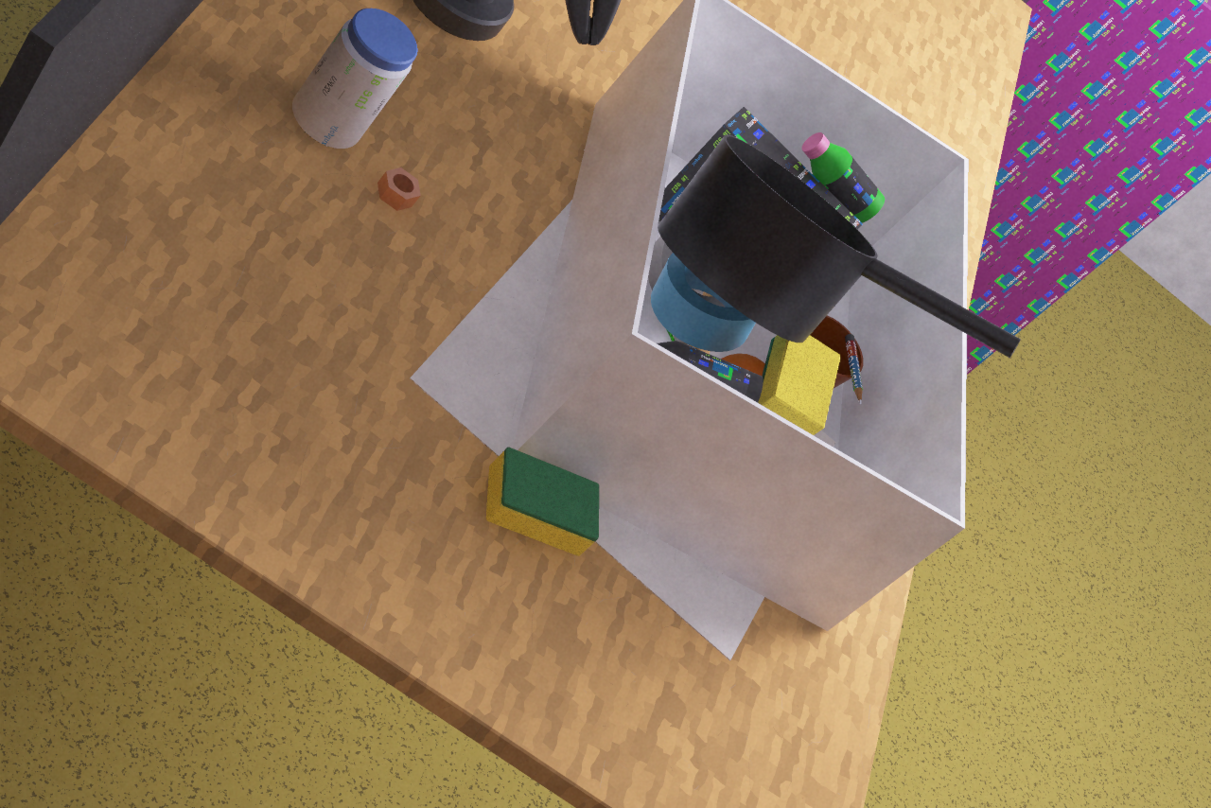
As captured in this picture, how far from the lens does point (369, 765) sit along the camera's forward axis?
2.775 meters

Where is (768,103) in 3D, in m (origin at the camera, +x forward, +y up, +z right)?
(2.298, 0.360, 0.195)

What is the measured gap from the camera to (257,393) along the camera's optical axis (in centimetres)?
178.3

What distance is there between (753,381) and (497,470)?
10.96 inches

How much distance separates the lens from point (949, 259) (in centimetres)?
221.6

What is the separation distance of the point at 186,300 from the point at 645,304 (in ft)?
1.893

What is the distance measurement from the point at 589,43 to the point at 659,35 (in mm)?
255

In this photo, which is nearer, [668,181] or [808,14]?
[668,181]

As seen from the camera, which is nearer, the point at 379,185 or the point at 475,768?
the point at 379,185

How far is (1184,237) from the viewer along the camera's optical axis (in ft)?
15.997

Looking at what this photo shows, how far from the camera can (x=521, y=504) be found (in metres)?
1.840

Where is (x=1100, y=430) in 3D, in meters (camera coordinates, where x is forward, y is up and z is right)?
(4.410, -0.062, 1.138)

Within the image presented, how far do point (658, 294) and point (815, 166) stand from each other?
28.7 centimetres

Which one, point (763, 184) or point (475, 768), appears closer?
point (763, 184)

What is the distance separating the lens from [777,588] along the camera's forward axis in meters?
2.003

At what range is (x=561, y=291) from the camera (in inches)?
80.99

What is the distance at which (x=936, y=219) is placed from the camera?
7.550 ft
